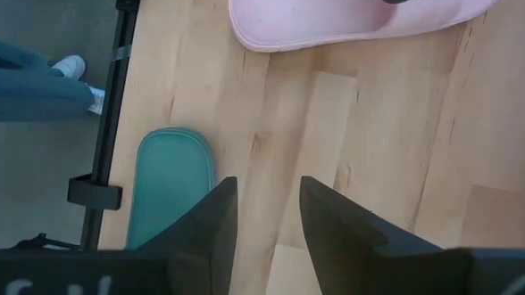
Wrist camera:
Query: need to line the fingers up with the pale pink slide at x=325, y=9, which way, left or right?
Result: Right
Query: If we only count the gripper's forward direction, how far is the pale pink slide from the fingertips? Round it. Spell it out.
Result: Twenty-three centimetres
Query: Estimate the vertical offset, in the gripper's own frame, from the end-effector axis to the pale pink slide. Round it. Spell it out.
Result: Up: seven centimetres
